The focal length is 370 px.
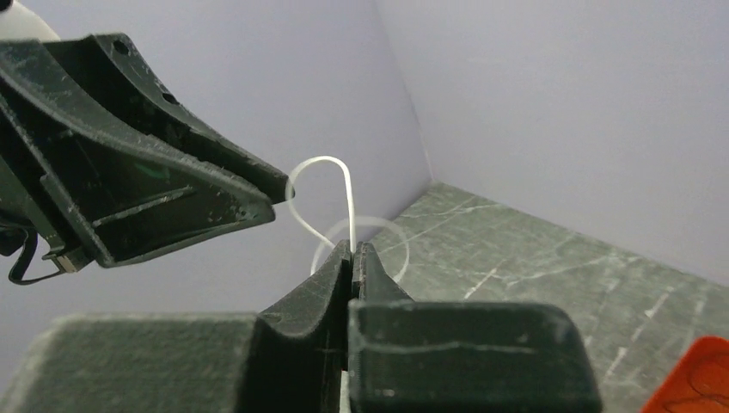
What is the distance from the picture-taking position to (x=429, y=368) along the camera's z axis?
3.0 centimetres

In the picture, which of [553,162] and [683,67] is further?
[553,162]

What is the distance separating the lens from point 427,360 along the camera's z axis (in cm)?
3.1

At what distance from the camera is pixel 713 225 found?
47.2 centimetres

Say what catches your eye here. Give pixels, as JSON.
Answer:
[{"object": "white cable", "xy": [348, 184]}]

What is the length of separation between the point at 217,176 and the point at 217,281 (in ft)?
1.979

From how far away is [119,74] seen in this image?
18.0 cm

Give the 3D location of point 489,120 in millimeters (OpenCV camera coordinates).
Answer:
(215, -154, 678)

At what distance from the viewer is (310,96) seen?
69.5 cm

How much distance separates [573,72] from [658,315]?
0.351 meters

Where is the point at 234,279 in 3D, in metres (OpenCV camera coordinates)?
(-0.262, 0.142, 0.712)

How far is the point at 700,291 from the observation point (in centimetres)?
50.9

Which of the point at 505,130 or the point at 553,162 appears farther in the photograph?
the point at 505,130

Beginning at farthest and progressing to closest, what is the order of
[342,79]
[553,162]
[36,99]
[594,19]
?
[342,79], [553,162], [594,19], [36,99]

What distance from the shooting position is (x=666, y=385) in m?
0.403

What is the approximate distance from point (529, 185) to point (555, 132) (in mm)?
135

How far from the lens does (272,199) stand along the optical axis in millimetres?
193

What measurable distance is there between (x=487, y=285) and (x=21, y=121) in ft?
2.057
